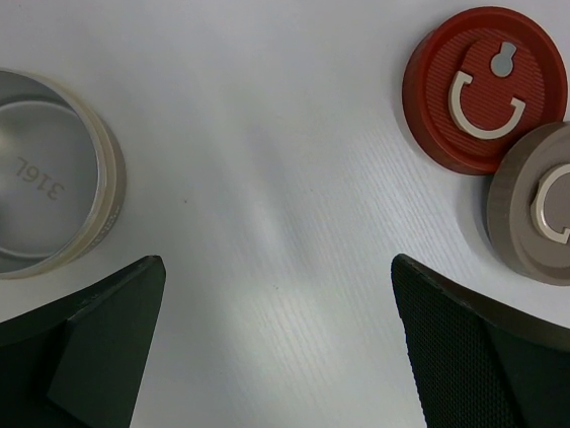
(1) Robot gripper question: is the red lid at <485, 81> more than 50 cm from the fingertips in a straight line? Answer yes or no.
Solution: No.
(2) To drag the taupe lid at <540, 194> across to the red lid at <485, 81>, does it go up or down in the image?
Solution: up
(3) Is the gripper on the left-hand side of the taupe lid at <540, 194>? Answer yes or no.
Solution: Yes.
